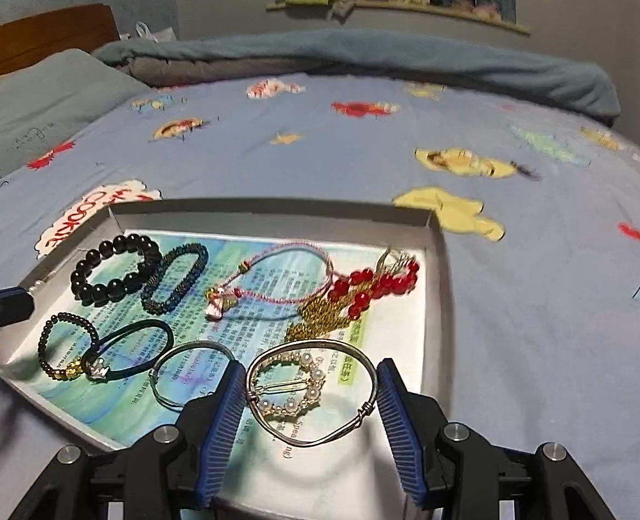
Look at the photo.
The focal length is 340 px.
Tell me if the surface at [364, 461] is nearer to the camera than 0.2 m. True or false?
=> true
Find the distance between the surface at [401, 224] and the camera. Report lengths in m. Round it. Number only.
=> 0.23
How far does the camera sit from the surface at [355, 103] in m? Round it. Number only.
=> 0.62
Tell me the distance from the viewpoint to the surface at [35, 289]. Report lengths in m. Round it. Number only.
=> 0.21
